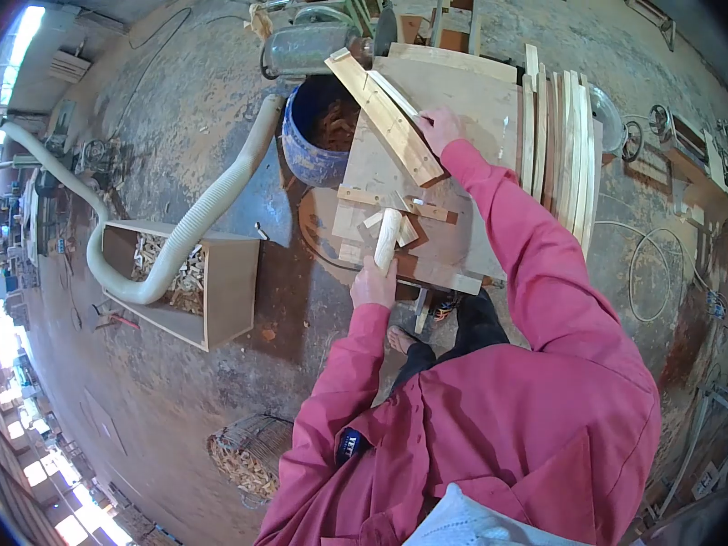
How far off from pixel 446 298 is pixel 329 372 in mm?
476

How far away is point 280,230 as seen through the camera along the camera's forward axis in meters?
1.57

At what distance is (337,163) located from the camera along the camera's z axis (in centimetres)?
89.5

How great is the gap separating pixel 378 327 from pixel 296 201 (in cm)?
119.3

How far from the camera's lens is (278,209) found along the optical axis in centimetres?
155.2

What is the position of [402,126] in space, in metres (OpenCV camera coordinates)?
(0.085, -0.323, 0.556)

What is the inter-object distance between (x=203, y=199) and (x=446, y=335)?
54.72 inches

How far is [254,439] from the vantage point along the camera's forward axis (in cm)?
137.6

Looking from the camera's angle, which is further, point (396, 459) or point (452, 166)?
point (452, 166)

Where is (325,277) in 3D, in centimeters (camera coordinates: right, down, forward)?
(-21.3, 2.6, 154.4)

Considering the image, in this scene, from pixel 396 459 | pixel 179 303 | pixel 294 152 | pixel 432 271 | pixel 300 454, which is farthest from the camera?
pixel 179 303

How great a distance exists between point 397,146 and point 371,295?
32.9 centimetres

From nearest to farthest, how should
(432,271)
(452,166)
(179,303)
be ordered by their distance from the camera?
(452,166)
(432,271)
(179,303)

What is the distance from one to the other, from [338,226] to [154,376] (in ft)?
9.18

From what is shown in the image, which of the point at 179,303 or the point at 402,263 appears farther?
the point at 179,303

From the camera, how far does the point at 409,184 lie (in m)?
0.59

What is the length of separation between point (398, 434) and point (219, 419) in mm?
2227

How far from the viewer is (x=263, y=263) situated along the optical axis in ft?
5.36

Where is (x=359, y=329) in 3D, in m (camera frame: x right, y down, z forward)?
(-0.009, 0.108, 0.530)

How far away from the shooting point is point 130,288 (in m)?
1.05

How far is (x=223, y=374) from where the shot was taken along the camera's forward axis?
72.38 inches

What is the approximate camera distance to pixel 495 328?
0.67 metres
